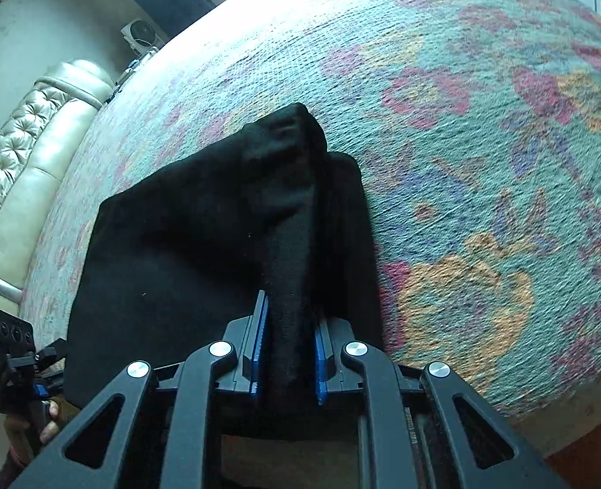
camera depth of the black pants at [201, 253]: 6.8 inches
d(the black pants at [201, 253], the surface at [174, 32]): 131.5 inches
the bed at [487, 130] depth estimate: 5.4 inches
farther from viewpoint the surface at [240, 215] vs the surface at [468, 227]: the surface at [240, 215]
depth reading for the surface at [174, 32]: 82.6 inches
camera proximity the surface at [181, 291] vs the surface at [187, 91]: the surface at [181, 291]
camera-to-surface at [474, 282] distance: 4.6 inches
